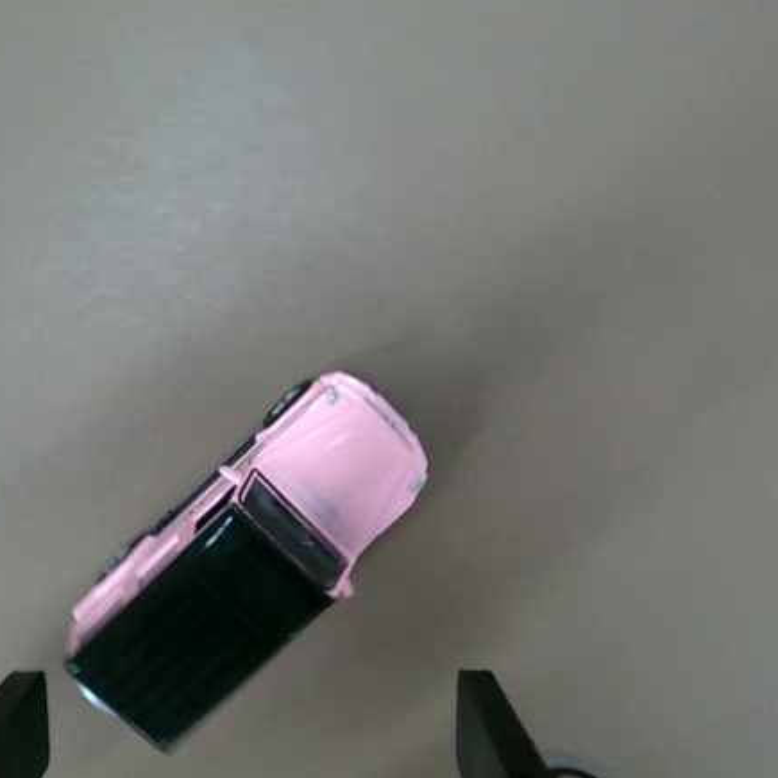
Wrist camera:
### Estimate how much forward motion is left before the fingertips come level with the toy at pixel [206, 596]. Measure in millimetres.
about 40 millimetres

### For the next grasp on the toy at pixel [206, 596], shift left or shift right?
left

### wrist cam: the toy at pixel [206, 596] above or below the jaws' center line, how far
Measure in millimetres.
7 millimetres up

